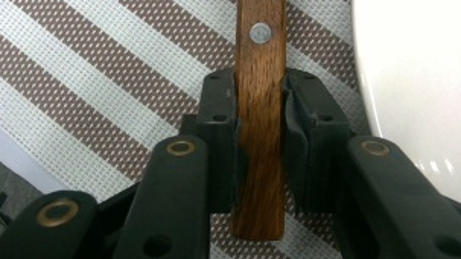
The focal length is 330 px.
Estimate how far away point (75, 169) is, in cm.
11.1
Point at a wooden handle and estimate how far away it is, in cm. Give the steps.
Pixel: (260, 58)
Opposite edges: (236, 84), (280, 84)
Span in pixels = 280 - 236 = 44 px
True span ~ 1.2 cm
Depth = focal length * true span / span in pixels = 330 * 1.2 / 44 = 9.0 cm
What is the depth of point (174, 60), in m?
0.112
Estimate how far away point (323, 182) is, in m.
0.080
